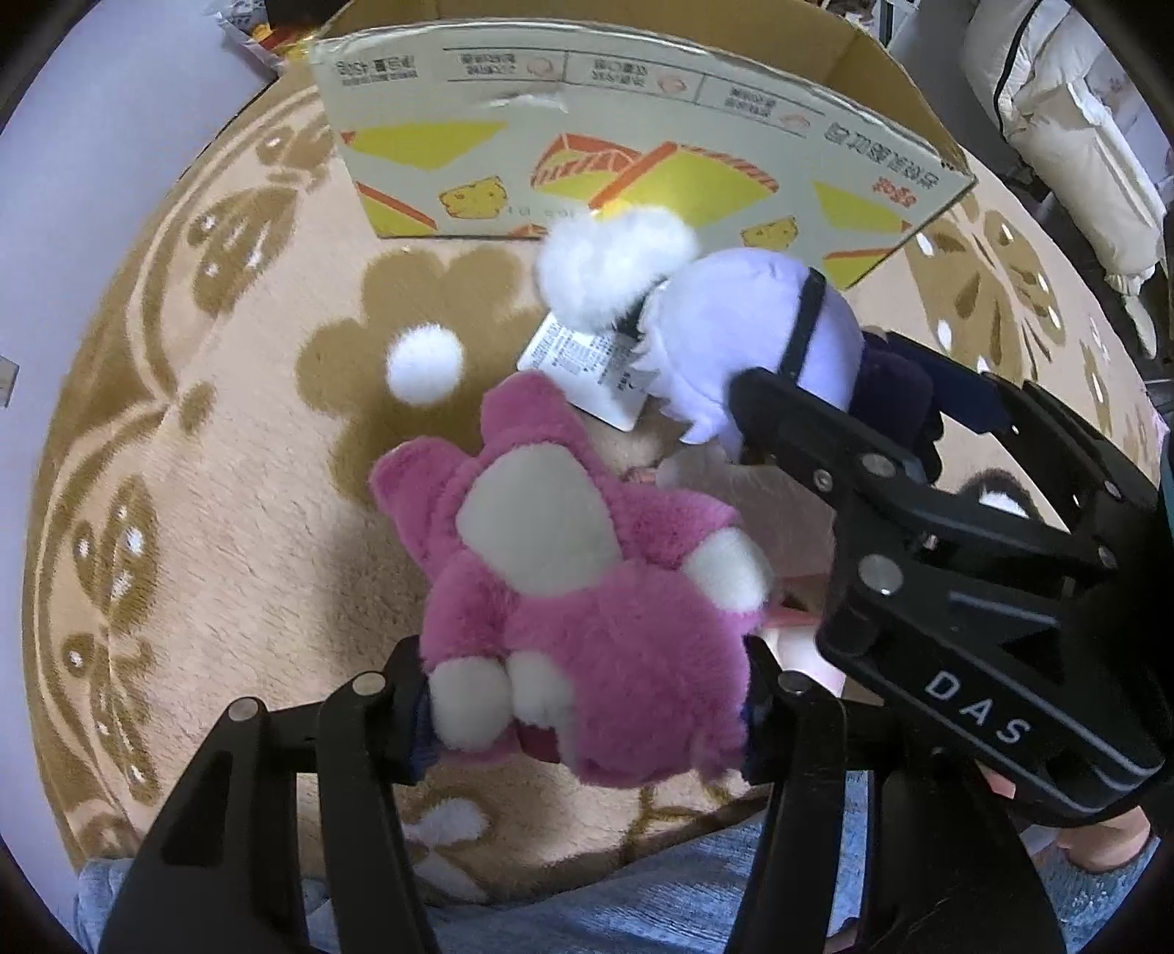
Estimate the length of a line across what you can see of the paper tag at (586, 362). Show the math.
True span ≈ 5.2 cm
Endpoints: (535, 333), (647, 397)
Span in the image = sqrt((647 - 535)^2 + (397 - 333)^2) = 129 px
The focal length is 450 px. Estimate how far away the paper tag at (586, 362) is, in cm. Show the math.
Distance from the camera = focal length * true span / span in the image = 450 * 5.2 / 129 = 18.1 cm
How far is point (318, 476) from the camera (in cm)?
15.7
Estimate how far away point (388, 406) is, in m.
0.166
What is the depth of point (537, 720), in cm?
7.2
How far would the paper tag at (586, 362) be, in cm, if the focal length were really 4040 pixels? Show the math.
Distance from the camera = focal length * true span / span in the image = 4040 * 5.2 / 129 = 162.9 cm
